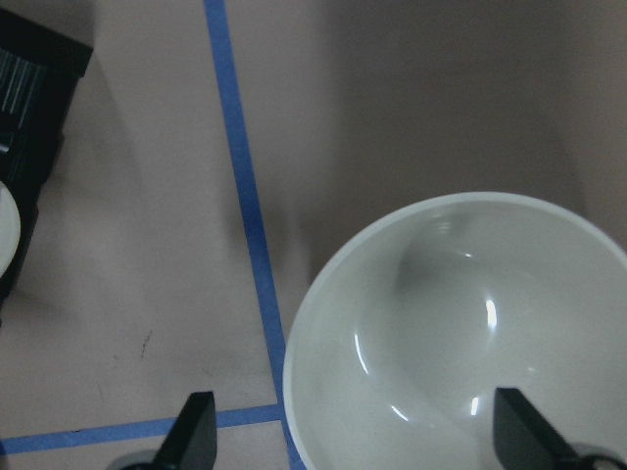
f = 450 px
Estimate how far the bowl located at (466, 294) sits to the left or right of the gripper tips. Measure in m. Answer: Right by 0.07 metres
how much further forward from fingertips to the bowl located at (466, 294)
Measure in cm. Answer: 9 centimetres
